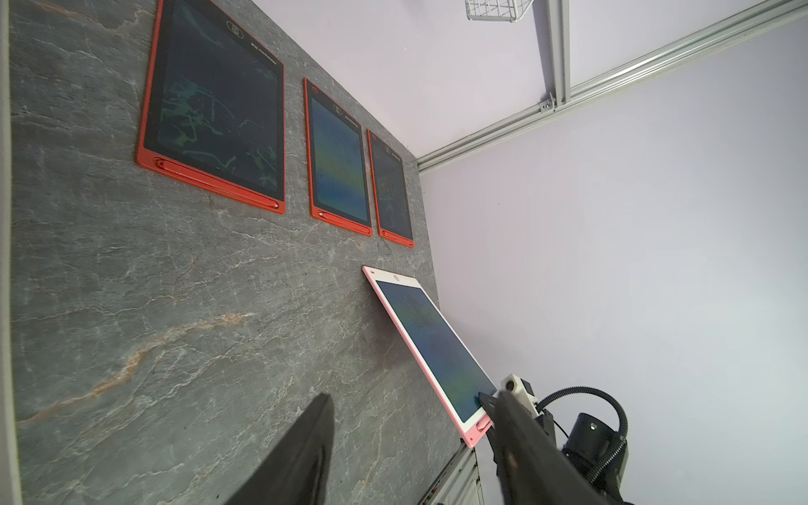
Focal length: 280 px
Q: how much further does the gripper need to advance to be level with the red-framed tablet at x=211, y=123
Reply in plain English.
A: The axial distance from the jaws to the red-framed tablet at x=211, y=123 is 10.2 inches.
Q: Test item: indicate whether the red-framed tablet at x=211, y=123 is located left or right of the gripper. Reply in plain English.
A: In the photo, the red-framed tablet at x=211, y=123 is found to the left of the gripper.
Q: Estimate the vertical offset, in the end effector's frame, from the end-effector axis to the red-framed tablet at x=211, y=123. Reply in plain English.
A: To bring the jaws onto the red-framed tablet at x=211, y=123 vertically in the wrist view, the gripper should travel 2.5 inches up.
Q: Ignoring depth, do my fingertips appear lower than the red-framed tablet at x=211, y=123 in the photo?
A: Yes.
